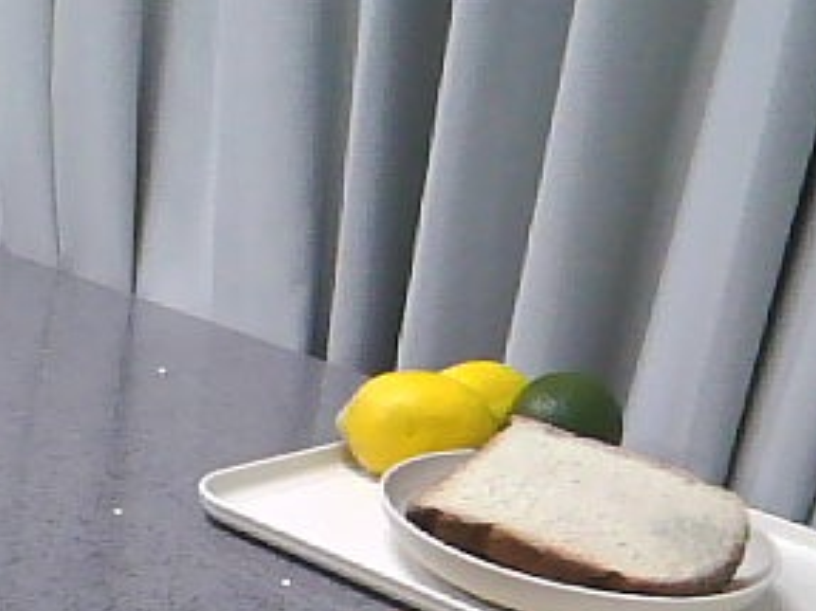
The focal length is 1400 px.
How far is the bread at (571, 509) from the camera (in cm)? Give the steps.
Actual size: about 13.5 cm
Endpoints: (455, 472), (737, 563)
Size in the image = sqrt((737 - 455)^2 + (563 - 472)^2) = 296 px
Depth = focal length * actual size / size in the image = 1400 * 13.5 / 296 = 63.9 cm
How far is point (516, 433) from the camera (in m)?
0.700
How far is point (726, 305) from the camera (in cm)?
83.2
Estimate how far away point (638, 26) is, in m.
0.866
